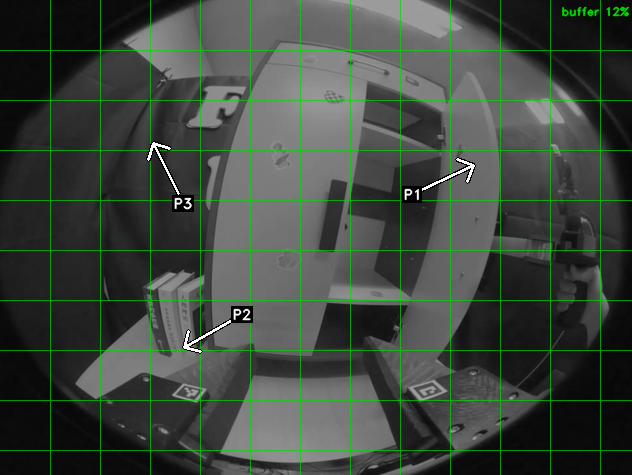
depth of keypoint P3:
656 mm
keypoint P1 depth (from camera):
338 mm
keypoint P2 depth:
444 mm
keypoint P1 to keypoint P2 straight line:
908 mm
